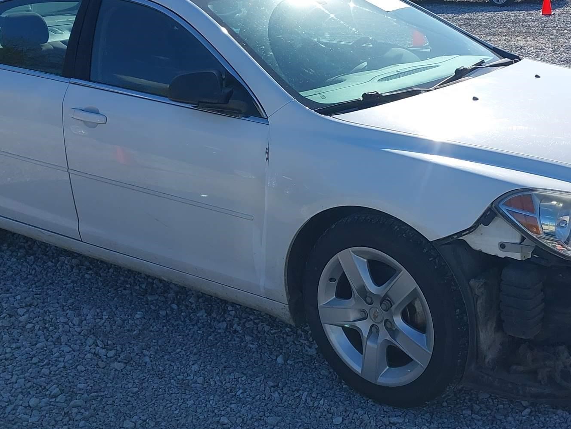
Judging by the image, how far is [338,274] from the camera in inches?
139

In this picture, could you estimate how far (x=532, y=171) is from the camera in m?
3.12

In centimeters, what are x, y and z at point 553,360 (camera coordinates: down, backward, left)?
(58, -344, -106)

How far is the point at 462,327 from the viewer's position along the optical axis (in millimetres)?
3210

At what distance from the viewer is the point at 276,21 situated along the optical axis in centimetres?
411

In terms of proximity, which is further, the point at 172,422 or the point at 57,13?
the point at 57,13

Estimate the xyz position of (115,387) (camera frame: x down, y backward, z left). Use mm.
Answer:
(746, -3811, 738)

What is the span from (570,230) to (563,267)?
145 millimetres

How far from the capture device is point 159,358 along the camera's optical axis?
13.2 ft

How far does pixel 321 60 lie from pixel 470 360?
1.56m

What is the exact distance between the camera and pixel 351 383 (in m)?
3.60

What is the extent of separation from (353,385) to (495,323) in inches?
26.1

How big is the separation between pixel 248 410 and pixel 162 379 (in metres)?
0.48

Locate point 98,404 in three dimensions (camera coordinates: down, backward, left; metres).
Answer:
(0.79, -3.68, 0.78)

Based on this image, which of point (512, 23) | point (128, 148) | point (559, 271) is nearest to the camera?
point (559, 271)

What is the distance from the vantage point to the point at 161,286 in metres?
4.81

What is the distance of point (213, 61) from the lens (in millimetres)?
3899

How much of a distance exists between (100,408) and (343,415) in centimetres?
101

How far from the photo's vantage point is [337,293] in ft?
11.8

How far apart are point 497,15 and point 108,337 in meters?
15.2

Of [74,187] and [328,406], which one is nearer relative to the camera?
[328,406]

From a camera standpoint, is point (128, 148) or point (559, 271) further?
point (128, 148)

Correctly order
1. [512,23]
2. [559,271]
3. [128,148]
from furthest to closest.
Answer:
[512,23], [128,148], [559,271]
